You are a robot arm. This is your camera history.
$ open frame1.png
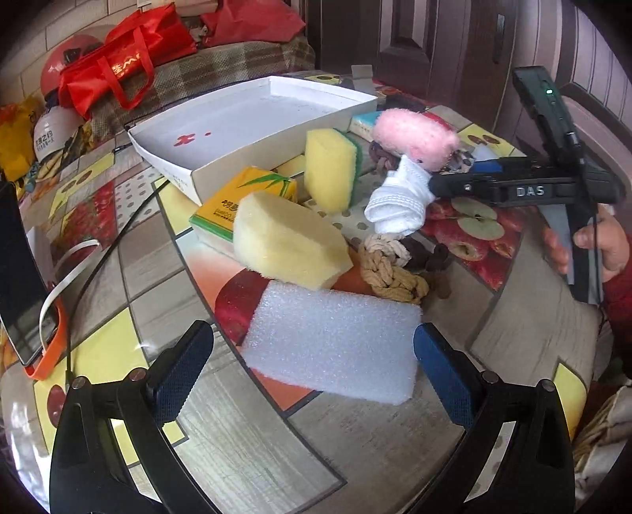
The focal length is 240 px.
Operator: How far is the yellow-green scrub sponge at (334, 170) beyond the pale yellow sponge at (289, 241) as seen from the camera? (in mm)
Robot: 40 mm.
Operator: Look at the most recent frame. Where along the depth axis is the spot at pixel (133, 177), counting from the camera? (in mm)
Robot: 239 mm.
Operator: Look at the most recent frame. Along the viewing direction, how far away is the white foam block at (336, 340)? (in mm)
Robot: 119 mm.
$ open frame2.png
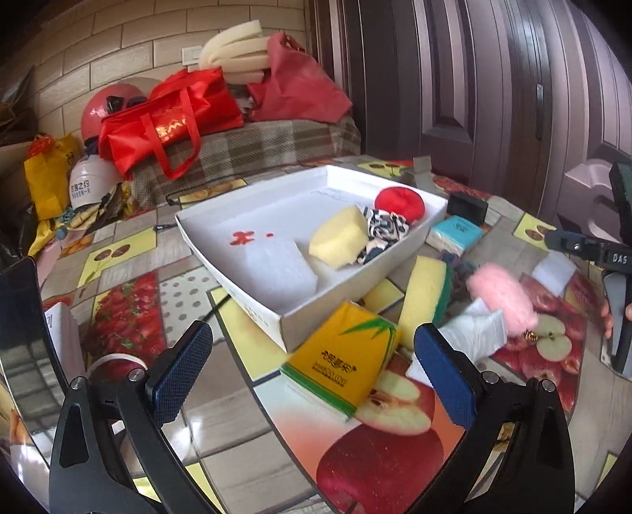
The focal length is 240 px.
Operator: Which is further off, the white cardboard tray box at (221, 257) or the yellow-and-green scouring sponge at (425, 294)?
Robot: The white cardboard tray box.
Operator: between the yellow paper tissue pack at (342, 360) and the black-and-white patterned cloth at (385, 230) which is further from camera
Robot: The black-and-white patterned cloth.
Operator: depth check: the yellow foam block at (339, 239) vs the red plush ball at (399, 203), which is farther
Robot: The red plush ball.
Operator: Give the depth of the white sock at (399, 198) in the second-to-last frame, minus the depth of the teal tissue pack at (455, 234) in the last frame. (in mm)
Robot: -99 mm.
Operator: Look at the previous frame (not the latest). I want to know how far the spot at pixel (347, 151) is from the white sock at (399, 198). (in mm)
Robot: 47 mm.
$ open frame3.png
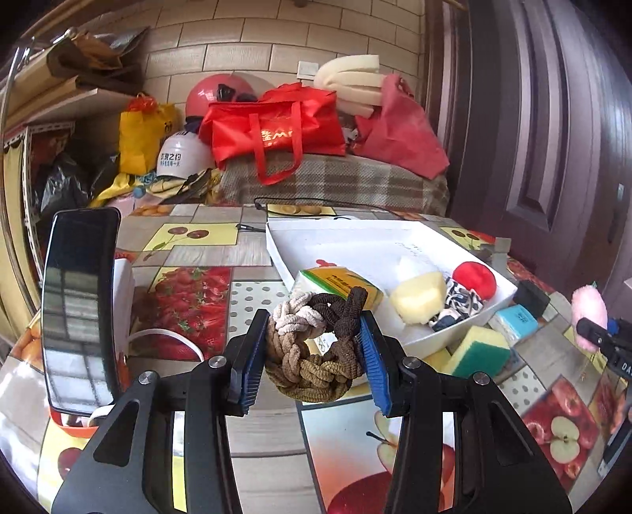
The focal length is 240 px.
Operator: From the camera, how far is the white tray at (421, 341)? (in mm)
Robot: 166 mm.
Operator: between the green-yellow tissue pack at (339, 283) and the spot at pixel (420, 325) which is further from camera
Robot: The spot at pixel (420, 325).
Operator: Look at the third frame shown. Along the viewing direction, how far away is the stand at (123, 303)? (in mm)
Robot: 173 mm.
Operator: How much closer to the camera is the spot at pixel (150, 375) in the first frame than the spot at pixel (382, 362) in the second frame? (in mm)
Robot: 71 mm.
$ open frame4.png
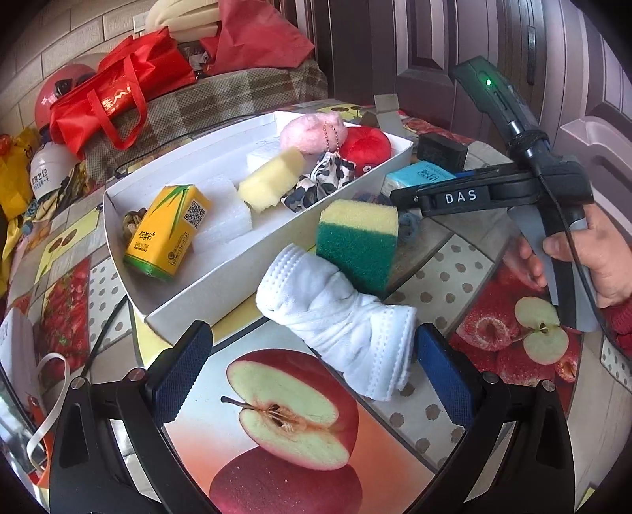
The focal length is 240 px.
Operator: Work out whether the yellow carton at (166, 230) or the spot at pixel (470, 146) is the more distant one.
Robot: The spot at pixel (470, 146).
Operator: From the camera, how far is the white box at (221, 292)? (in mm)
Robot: 128 mm.
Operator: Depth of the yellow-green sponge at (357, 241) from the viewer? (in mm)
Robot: 112 mm.
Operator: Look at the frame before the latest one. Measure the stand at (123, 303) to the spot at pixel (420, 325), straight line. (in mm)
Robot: 291 mm.
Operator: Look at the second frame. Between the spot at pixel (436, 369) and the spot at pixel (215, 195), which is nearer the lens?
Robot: The spot at pixel (436, 369).
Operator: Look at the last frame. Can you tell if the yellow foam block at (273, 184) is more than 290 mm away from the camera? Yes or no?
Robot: No.
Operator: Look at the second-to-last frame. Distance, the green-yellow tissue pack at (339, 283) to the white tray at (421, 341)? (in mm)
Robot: 79 mm.
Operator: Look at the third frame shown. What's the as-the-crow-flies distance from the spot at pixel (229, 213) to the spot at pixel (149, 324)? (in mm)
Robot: 327 mm.
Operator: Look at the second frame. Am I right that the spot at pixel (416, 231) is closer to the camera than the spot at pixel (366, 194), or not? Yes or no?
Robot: Yes.
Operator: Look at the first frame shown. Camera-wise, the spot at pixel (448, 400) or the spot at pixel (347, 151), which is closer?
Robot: The spot at pixel (448, 400).
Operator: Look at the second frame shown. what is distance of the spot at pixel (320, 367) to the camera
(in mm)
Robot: 130 mm.
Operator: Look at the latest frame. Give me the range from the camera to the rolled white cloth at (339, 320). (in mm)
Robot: 102 mm.
